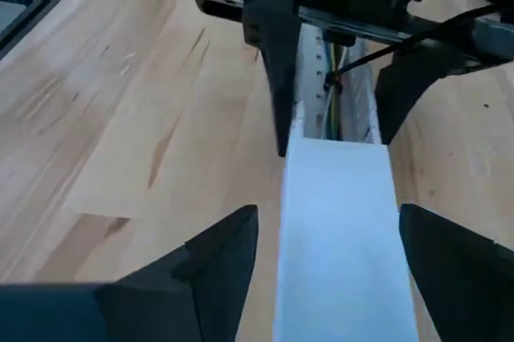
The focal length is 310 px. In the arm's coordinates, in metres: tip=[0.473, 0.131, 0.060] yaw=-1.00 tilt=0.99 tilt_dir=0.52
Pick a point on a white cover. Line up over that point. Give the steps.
White cover: pixel (337, 248)
Spot straight below the gripper: (324, 242)
Offset right in the image ≈ 0.005 m
Offset up in the image ≈ -0.002 m
Image right, in the arm's axes = (cos(yaw), sin(yaw)) = (cos(-1.00), sin(-1.00)) = (0.540, -0.841)
Image up, in the arm's axes = (-sin(yaw), cos(yaw)) = (0.841, 0.540)
Move = offset right × image right + offset up × image up = 0.005 × (0.540, -0.841) + (-0.002) × (0.841, 0.540) = (0.001, -0.005) m
Target = tip + move = (0.473, 0.131) + (0.001, -0.005) = (0.474, 0.126) m
Distance to move = √(0.001² + (-0.005)²) = 0.005 m
Lined up before the move (within 0.02 m)? 0.005 < 0.02, so yes
